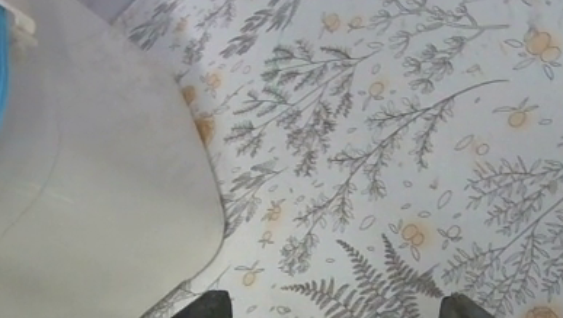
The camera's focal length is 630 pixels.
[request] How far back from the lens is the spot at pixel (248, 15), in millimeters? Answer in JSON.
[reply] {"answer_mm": 471}
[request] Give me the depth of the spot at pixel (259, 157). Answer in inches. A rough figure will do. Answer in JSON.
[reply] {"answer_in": 16}
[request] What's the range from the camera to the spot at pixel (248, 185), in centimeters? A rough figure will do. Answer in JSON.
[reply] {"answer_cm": 40}
